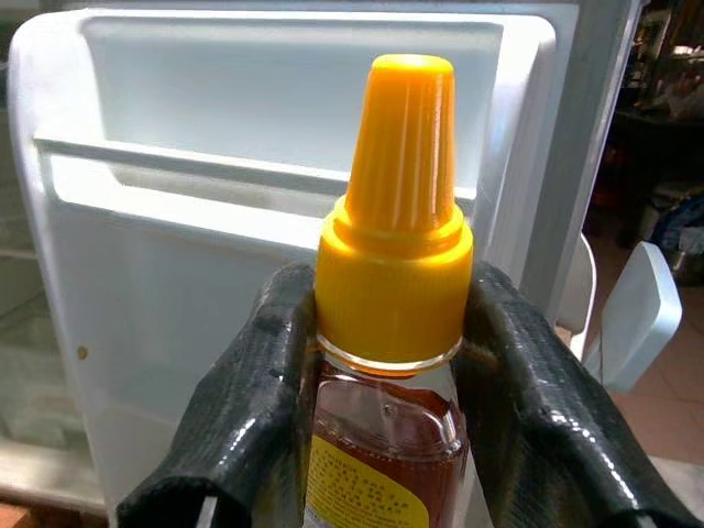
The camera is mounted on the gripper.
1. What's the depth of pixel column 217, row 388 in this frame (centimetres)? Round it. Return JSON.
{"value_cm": 6}
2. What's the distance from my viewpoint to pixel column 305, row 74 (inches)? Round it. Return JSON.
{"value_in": 11}
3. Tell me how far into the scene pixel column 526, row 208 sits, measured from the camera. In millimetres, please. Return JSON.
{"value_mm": 233}
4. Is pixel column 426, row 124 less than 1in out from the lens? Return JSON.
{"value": false}
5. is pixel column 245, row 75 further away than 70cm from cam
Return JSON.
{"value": false}
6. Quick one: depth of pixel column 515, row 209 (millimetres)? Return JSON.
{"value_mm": 228}
